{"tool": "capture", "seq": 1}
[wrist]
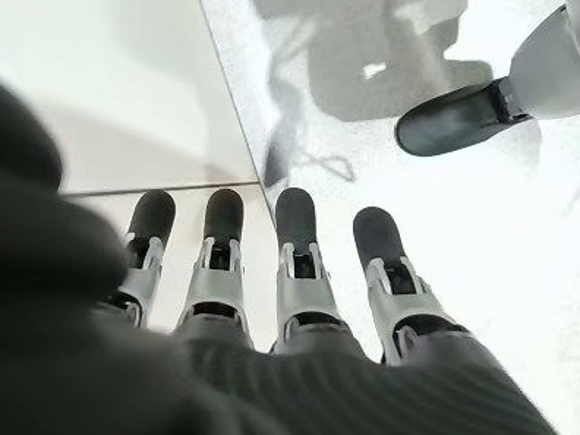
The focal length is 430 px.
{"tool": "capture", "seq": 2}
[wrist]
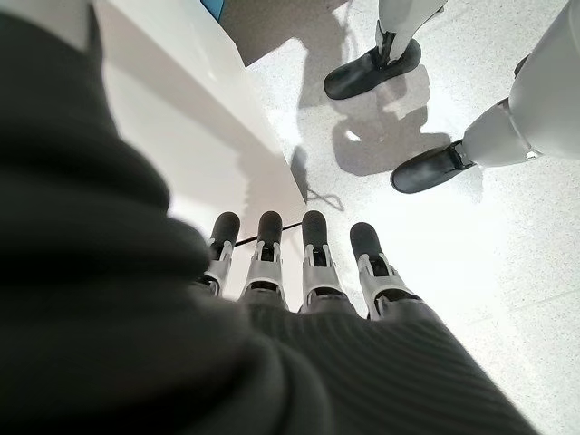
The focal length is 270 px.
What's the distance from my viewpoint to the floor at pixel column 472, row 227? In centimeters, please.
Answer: About 49 centimeters
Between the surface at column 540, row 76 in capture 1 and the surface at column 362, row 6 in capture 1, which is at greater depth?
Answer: The surface at column 362, row 6 in capture 1
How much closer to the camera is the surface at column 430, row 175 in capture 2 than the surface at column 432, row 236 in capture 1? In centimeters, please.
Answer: 9 centimeters
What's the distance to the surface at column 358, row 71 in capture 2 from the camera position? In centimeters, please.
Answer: About 51 centimeters
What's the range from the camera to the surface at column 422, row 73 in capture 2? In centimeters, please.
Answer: About 51 centimeters
